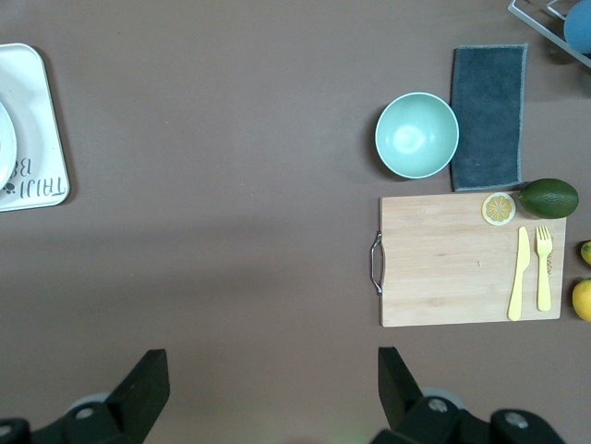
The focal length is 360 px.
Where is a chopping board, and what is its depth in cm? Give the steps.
Position in the image: (448, 261)
Endpoints: (384, 261), (564, 254)
Span in the image = √((564 - 384)² + (261 - 254)²) = 180 px
Actual span ≈ 32.5 cm
Depth = focal length × actual span / span in the image = 360 × 32.5 / 180 = 65.0 cm
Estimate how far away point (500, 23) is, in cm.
58.3
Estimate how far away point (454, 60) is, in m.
0.592
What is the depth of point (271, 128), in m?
0.607
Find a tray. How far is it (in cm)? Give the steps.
Position in the image: (38, 184)
Endpoints: (35, 51), (35, 207)
Span in the image = 207 - 51 = 156 px
Actual span ≈ 25.8 cm
Depth = focal length × actual span / span in the image = 360 × 25.8 / 156 = 59.5 cm
